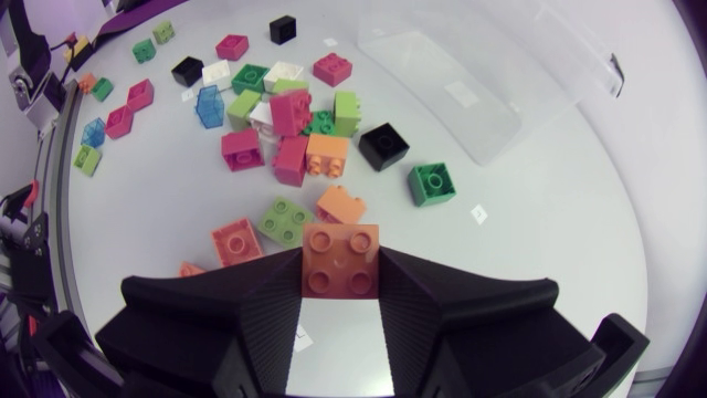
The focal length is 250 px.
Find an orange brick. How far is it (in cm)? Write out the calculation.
Pixel: (340, 262)
Edges: (340, 223), (340, 299)
Apparent size = 299 - 223 = 76 px
True size ≈ 3.1 cm
Distance = focal length × true size / apparent size = 250 × 3.1 / 76 = 10.2 cm
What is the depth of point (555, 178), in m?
0.253
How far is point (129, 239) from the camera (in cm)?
17.1
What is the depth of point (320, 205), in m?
0.174
